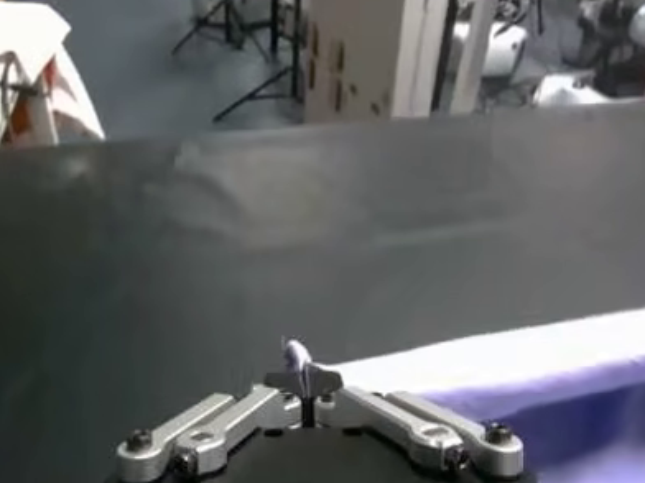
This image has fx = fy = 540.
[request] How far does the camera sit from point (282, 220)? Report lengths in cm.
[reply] 43.3
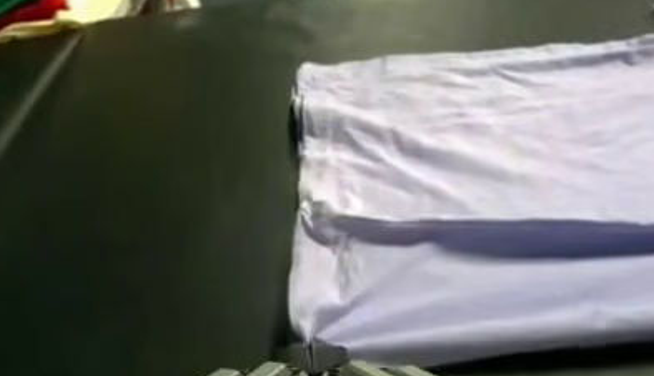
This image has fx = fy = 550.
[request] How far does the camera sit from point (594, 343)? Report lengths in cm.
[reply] 22.8
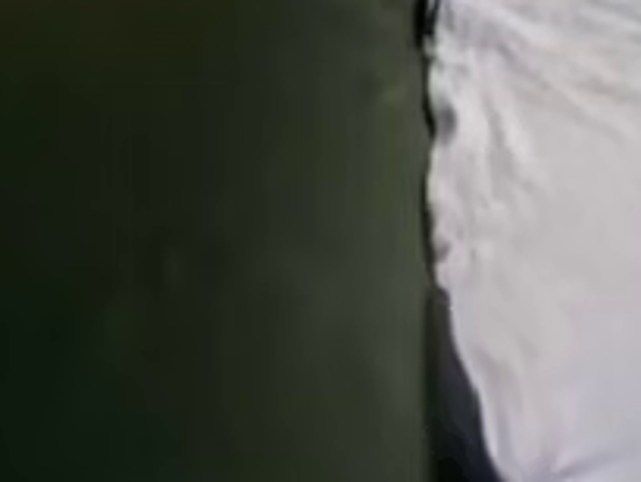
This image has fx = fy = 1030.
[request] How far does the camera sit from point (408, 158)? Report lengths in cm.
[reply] 38.1
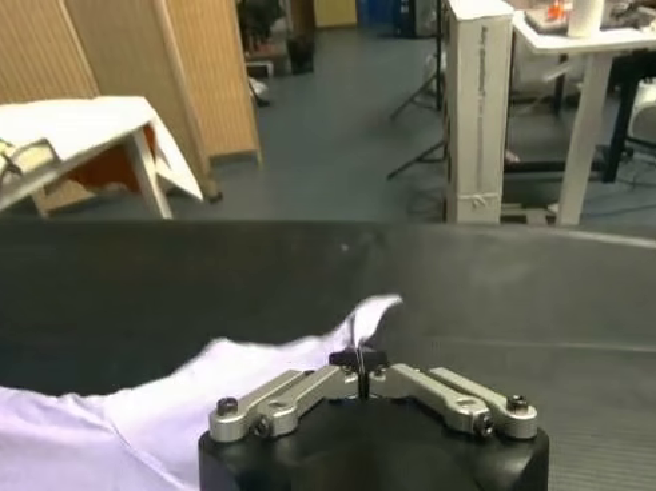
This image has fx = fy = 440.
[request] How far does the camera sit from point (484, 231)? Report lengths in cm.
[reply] 40.1
